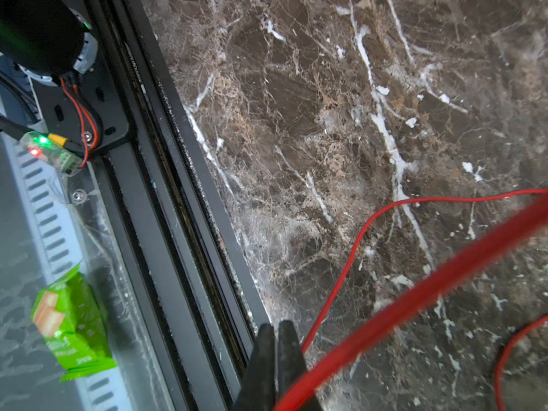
Looking through the camera, the point at (79, 14) is about 211 mm away.
Looking through the camera, the point at (432, 348) is about 194 mm away.
Between the point at (120, 15) and the point at (493, 214), the greater distance from the camera belongs to the point at (120, 15).
The point at (72, 13) lies at roughly 202 mm from the camera.
